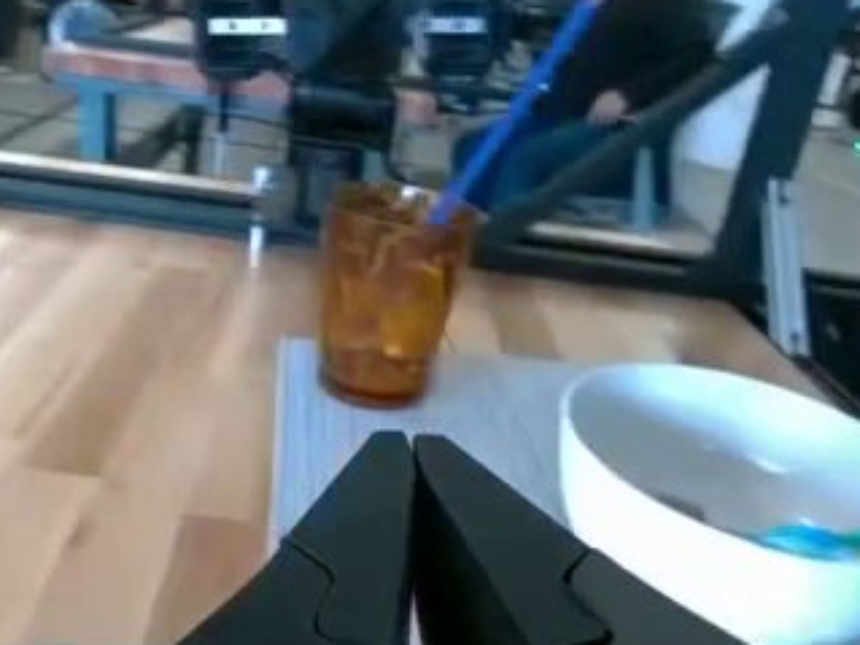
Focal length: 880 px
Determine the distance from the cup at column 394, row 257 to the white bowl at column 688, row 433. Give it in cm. 17.8 cm
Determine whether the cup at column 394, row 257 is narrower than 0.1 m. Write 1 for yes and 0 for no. 1
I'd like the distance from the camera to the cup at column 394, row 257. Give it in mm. 488 mm
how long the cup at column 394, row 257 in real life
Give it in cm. 13.4 cm
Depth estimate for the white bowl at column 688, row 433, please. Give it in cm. 42.8 cm
